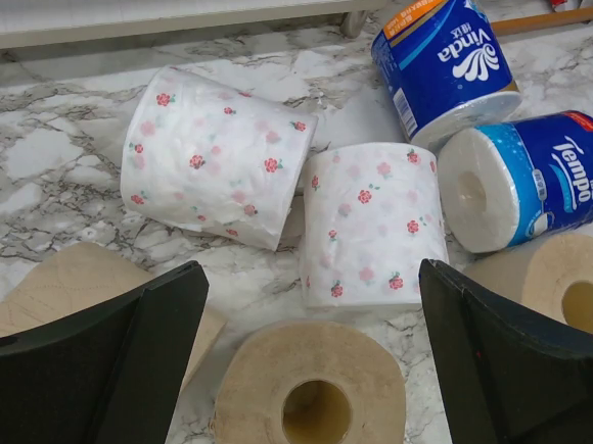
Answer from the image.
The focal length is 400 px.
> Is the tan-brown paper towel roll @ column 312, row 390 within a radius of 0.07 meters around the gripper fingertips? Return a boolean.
false
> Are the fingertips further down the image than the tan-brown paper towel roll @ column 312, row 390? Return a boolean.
false
